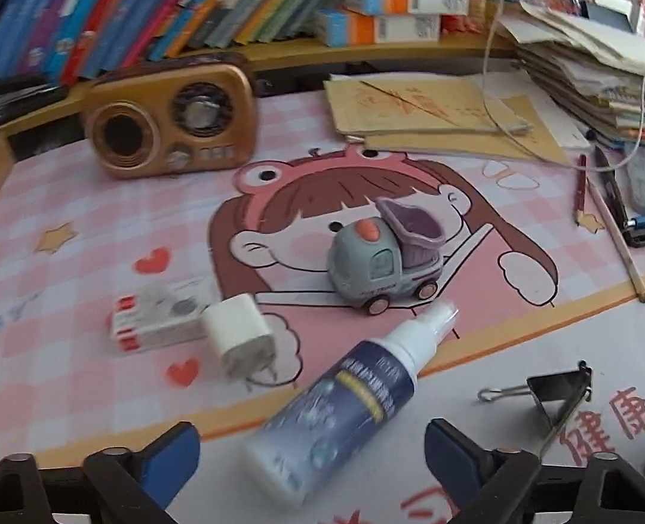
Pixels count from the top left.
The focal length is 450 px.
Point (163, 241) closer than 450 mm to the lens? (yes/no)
yes
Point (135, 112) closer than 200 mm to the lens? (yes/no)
no
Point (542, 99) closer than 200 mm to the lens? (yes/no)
no
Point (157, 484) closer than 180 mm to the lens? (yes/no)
yes
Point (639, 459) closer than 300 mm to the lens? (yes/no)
yes
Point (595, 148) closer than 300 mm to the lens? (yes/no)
no
